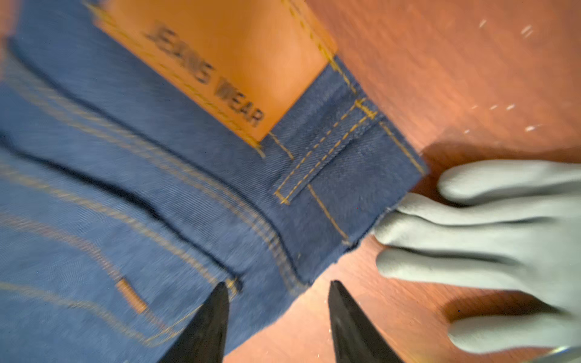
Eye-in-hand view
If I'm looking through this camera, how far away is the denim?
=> approx. 123mm
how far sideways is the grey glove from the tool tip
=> right 116mm
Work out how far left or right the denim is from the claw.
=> left 83mm
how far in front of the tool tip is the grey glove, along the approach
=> approx. 14mm
